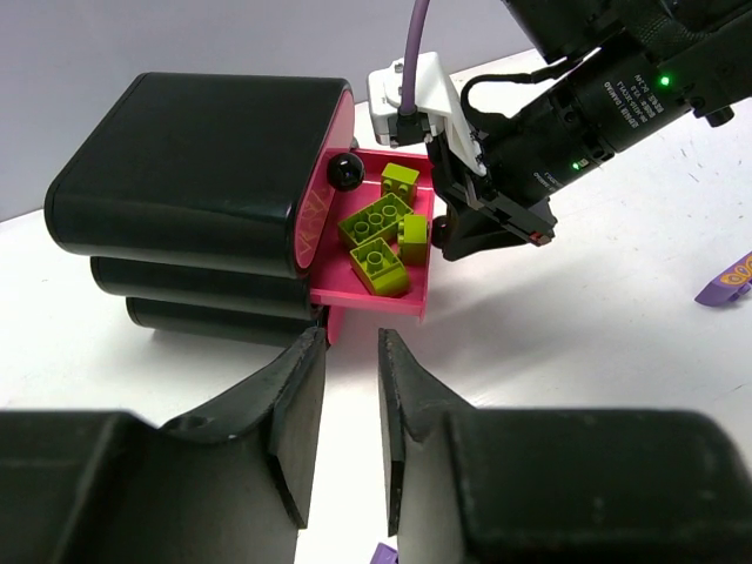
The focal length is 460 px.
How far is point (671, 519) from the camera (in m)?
0.029
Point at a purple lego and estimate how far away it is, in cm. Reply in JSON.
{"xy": [730, 284], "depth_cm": 41.6}
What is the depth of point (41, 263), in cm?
55.1
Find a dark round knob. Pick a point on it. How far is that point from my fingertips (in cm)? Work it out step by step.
Where the fingertips would meet: at (350, 338), depth ≈ 14.9 cm
Dark round knob: at (346, 170), depth ≈ 35.4 cm
Ahead = object depth - fingertip depth = 35.4 - 14.9 = 20.5 cm
Right of the fingertips ≈ -1.1 cm
Down from the fingertips ≈ -10.5 cm
Total distance = sqrt(ahead^2 + right^2 + down^2) = sqrt(20.5^2 + (-1.1)^2 + (-10.5)^2) = 23.1 cm
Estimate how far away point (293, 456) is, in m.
0.097
